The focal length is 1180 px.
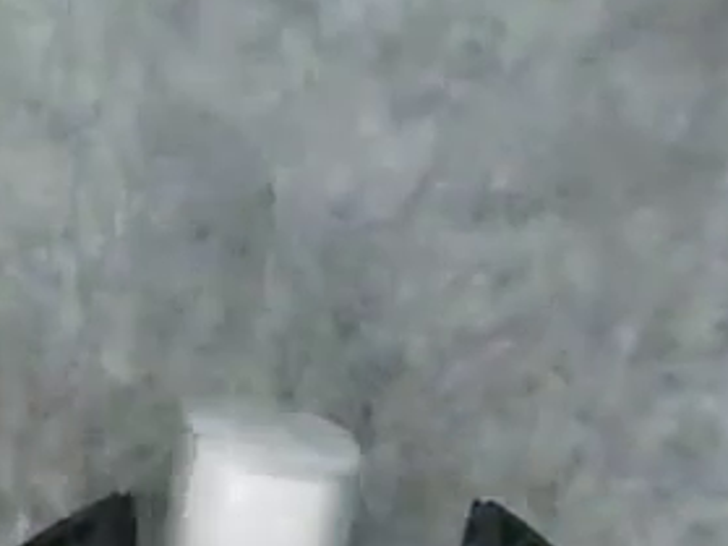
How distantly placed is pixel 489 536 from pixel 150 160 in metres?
0.055

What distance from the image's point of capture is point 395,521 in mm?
141

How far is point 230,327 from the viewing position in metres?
0.136

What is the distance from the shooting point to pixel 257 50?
0.130 meters

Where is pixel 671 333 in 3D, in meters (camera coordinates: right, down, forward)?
(0.034, 0.007, 0.139)

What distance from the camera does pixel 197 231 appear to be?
133mm

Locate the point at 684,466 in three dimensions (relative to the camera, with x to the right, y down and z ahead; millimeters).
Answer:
(37, 23, 142)

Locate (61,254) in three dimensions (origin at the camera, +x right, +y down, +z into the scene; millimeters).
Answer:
(-34, -2, 132)

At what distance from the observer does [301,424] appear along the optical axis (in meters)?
0.135

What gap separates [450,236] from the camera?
0.136 metres

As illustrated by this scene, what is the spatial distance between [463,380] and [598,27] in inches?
1.63

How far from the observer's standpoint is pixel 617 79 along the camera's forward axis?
0.444 feet

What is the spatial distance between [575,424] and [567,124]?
3.5 cm

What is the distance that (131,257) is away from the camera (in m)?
0.133

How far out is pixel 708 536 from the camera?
0.143 m

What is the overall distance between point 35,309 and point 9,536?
1.11 inches
